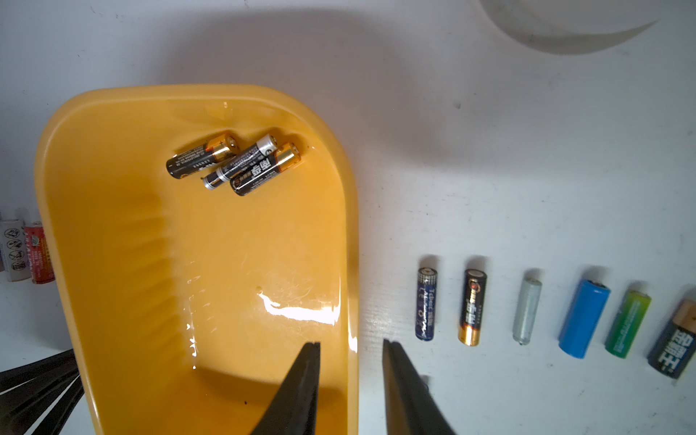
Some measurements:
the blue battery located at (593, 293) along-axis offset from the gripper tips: 58 millimeters
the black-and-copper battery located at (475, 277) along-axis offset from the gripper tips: 67 millimeters
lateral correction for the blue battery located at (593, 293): right
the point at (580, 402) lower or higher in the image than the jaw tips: lower
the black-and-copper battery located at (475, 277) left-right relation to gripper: right
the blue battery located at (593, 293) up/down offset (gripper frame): down: 24 millimeters
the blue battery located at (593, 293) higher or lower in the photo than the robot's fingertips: higher
